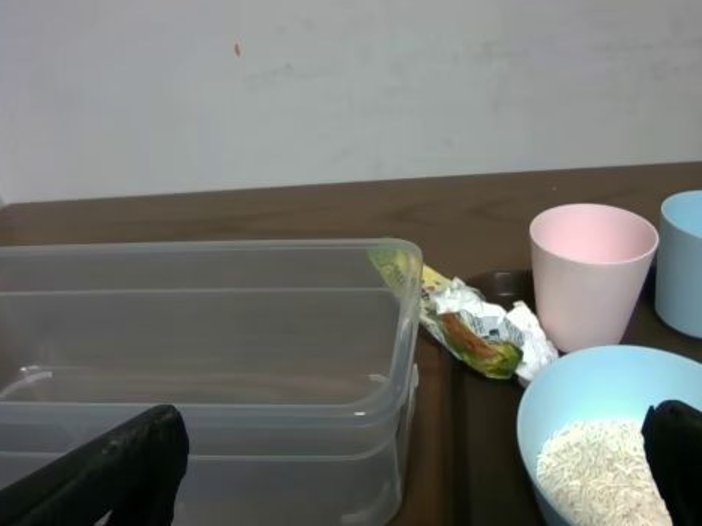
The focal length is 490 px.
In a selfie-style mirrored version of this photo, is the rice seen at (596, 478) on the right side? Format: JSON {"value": "no"}
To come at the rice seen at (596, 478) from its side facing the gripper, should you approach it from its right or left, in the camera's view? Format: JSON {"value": "left"}
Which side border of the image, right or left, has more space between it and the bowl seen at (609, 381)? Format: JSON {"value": "left"}
